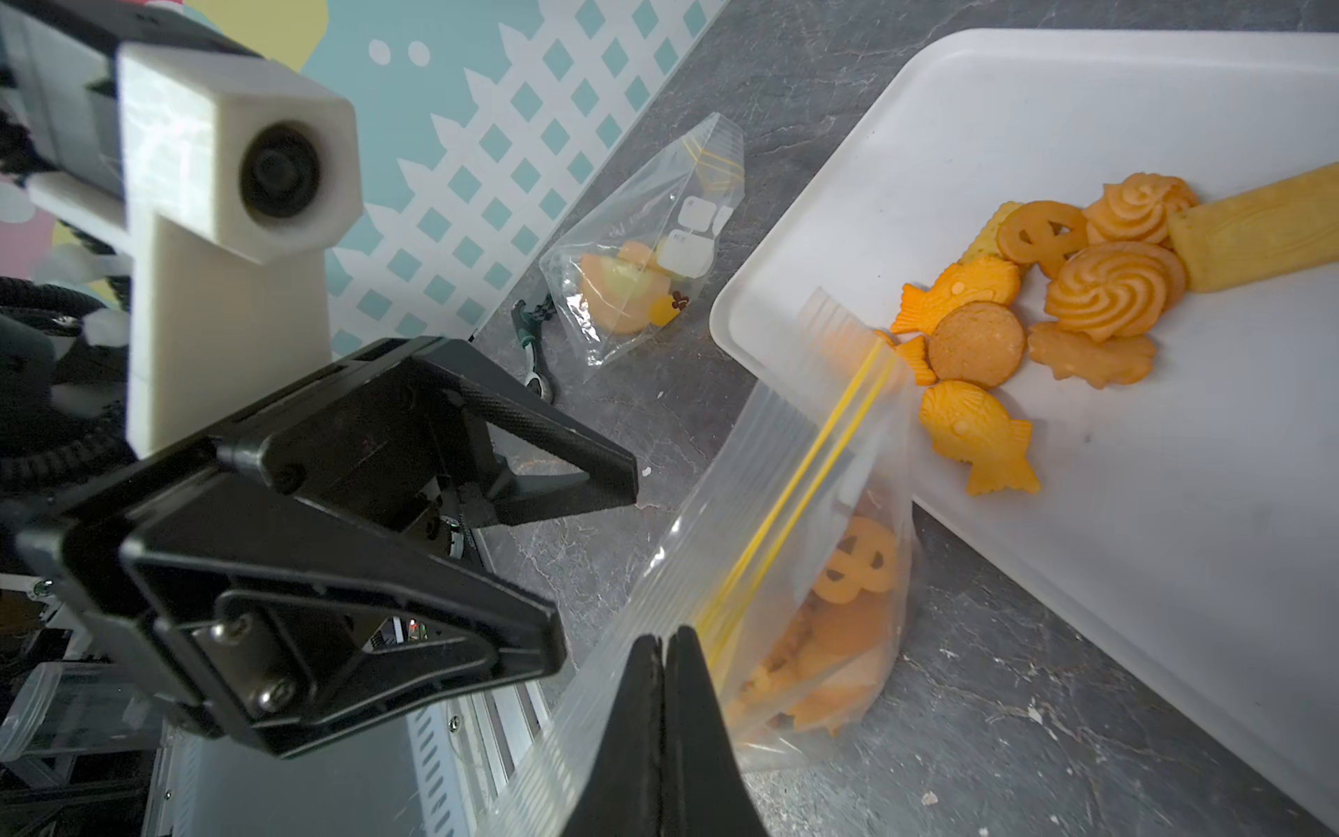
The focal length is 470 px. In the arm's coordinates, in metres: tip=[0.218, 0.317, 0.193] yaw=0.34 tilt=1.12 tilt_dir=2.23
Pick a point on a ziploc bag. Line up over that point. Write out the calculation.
Ziploc bag: pixel (625, 268)
Spot straight below the gripper: (856, 701)
Gap right in the picture ≈ -0.099 m
Gap up in the picture ≈ 0.259 m
Picture right, in the arm's axes = (cos(yaw), sin(yaw)) = (cos(0.34), sin(0.34)) = (0.943, 0.333)
Picture up, in the arm's axes = (-sin(yaw), cos(yaw)) = (-0.333, 0.943)
Move = gap right × picture right + gap up × picture up = -0.099 × (0.943, 0.333) + 0.259 × (-0.333, 0.943) = (-0.180, 0.211) m
New position = tip + move = (0.218, 0.317) + (-0.180, 0.211) = (0.038, 0.528) m
Distance to move = √((-0.180)² + 0.211²) = 0.277 m
Already lined up (within 0.02 m)? 0.277 ≥ 0.02, so no
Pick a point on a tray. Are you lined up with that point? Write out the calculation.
Tray: pixel (1174, 542)
Spot straight below the gripper: (856, 701)
Gap right in the picture ≈ 0.131 m
Gap up in the picture ≈ 0.051 m
Picture right, in the arm's axes = (cos(yaw), sin(yaw)) = (cos(0.34), sin(0.34)) = (0.943, 0.333)
Picture up, in the arm's axes = (-sin(yaw), cos(yaw)) = (-0.333, 0.943)
Move = gap right × picture right + gap up × picture up = 0.131 × (0.943, 0.333) + 0.051 × (-0.333, 0.943) = (0.107, 0.092) m
New position = tip + move = (0.218, 0.317) + (0.107, 0.092) = (0.325, 0.409) m
Distance to move = √(0.107² + 0.092²) = 0.141 m
Lined up (within 0.02 m)? 0.141 ≥ 0.02, so no
